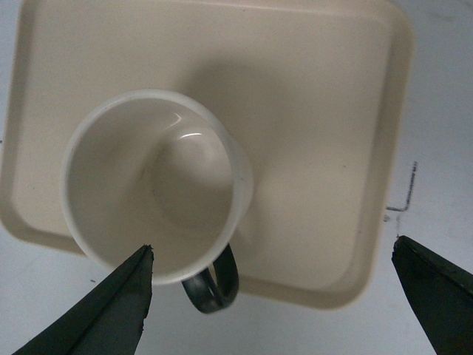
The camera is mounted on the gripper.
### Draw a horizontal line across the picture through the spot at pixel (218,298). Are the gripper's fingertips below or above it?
Above.

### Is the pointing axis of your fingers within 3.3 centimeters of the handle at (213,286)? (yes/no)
No.

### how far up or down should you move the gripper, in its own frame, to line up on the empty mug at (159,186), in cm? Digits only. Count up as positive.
-5.0

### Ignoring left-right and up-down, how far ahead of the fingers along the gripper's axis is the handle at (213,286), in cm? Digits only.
3.5

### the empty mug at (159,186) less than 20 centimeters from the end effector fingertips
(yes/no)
Yes.

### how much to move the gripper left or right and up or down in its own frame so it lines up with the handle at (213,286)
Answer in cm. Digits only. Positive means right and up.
(-2.1, -6.1)

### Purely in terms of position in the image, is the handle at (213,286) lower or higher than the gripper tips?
Lower.

